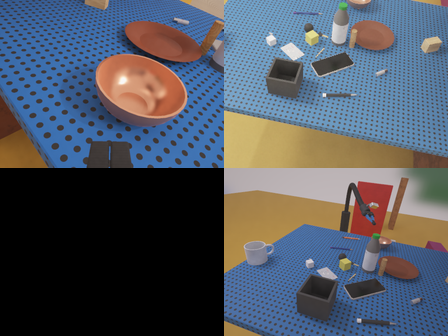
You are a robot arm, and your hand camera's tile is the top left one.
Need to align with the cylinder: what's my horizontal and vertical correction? 23.0 cm right, 5.6 cm up.
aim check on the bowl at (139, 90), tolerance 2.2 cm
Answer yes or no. No.
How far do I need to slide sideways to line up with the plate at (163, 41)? 13.0 cm right.
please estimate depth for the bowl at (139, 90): 29.3 cm.
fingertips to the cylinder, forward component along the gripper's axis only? 33.9 cm.
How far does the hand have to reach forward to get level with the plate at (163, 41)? 37.4 cm.
